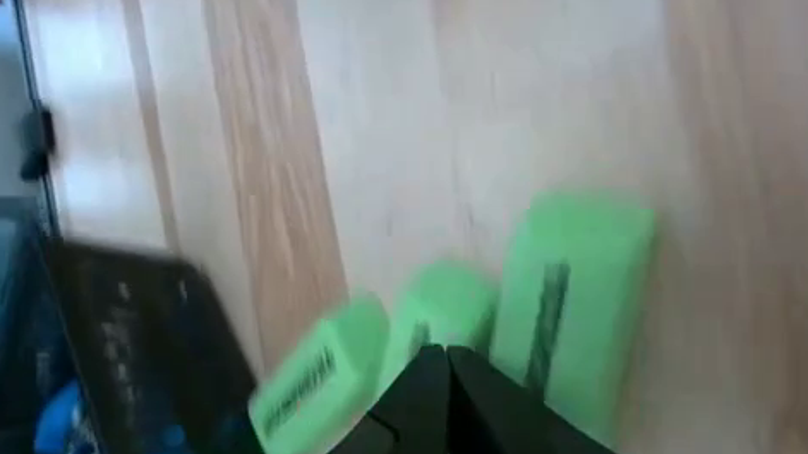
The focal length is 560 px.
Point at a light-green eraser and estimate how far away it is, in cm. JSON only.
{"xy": [577, 259], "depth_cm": 9.2}
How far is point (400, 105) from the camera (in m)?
0.13
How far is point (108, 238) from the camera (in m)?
0.26
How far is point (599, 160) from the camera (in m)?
0.10
